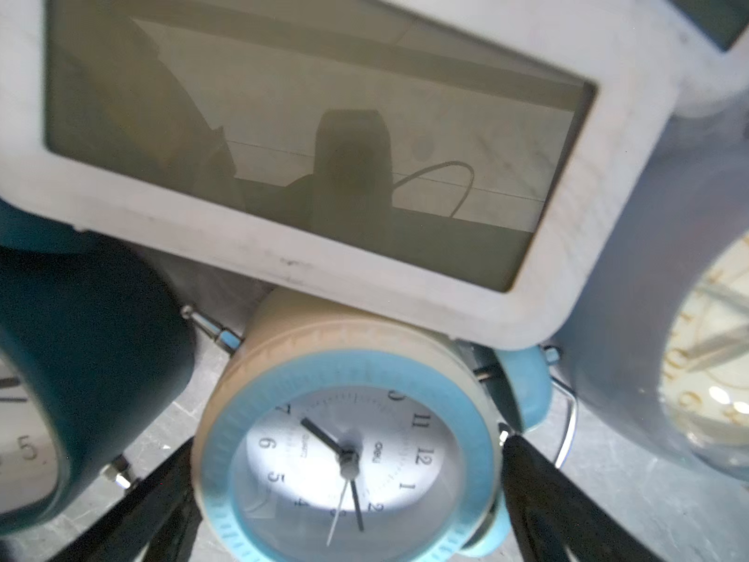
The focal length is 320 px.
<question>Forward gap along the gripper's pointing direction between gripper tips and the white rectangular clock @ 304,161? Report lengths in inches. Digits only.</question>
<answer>0.3</answer>
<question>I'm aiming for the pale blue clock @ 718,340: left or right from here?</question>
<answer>right</answer>
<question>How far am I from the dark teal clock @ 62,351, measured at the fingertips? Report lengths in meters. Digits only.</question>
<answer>0.083</answer>
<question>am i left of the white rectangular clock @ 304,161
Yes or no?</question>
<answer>no</answer>
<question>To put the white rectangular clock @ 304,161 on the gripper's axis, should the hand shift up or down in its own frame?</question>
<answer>up</answer>
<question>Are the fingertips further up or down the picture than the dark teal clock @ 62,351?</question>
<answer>down</answer>
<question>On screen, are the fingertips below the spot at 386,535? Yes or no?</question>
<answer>no</answer>
